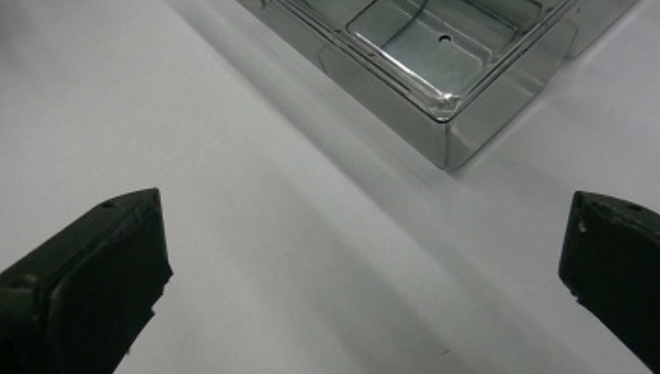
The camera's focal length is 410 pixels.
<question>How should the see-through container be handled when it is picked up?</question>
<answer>It should be gripped gently by its side walls or rim, so that the rigid material is not cracked or scratched.</answer>
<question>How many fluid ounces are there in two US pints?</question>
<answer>32 US fluid ounces</answer>
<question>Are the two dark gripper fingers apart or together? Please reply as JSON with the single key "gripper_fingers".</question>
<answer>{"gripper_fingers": "apart"}</answer>
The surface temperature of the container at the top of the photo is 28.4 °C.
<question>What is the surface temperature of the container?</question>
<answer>The surface temperature of the container is 28.4 °C.</answer>
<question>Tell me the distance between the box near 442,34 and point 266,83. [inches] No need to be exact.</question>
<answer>3</answer>
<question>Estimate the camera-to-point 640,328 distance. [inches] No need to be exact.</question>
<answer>3</answer>
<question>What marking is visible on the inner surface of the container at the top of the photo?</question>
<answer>A small, dark, round spot is visible on the inner surface.</answer>
